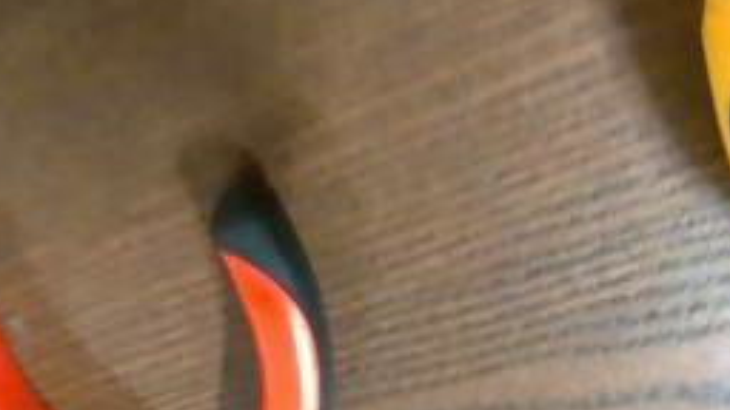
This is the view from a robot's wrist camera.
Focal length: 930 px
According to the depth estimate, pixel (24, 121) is 15.0 centimeters from the camera.
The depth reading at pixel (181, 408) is 16.6 centimeters.
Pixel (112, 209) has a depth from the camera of 15.5 centimeters.
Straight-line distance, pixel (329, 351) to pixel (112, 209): 4.4 centimeters.
